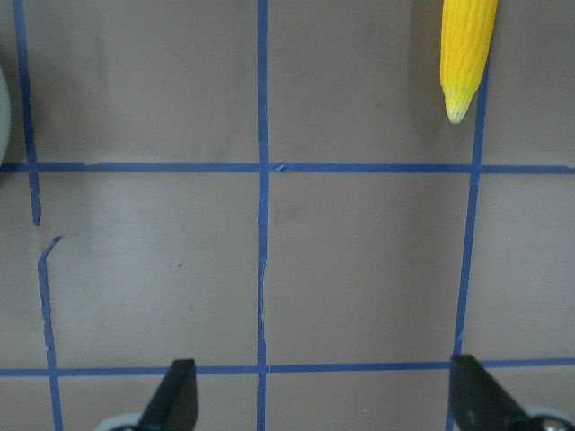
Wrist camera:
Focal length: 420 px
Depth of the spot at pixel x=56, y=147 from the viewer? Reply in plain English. The distance between the lens and the spot at pixel x=56, y=147 is 43.4 cm.
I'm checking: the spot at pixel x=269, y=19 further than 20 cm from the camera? Yes
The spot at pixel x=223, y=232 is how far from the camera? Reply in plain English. The spot at pixel x=223, y=232 has a depth from the camera of 46.2 cm.
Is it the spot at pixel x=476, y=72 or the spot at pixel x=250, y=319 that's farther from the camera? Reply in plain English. Of the spot at pixel x=476, y=72 and the spot at pixel x=250, y=319, the one sitting further away is the spot at pixel x=250, y=319.
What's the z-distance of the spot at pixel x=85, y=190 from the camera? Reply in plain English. The spot at pixel x=85, y=190 has a depth from the camera of 44.5 cm.
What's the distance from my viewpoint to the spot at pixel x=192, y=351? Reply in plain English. The z-distance from the camera to the spot at pixel x=192, y=351 is 48.8 cm.
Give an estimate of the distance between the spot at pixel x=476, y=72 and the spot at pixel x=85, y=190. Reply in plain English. Between the spot at pixel x=476, y=72 and the spot at pixel x=85, y=190, the distance is 41.6 cm.
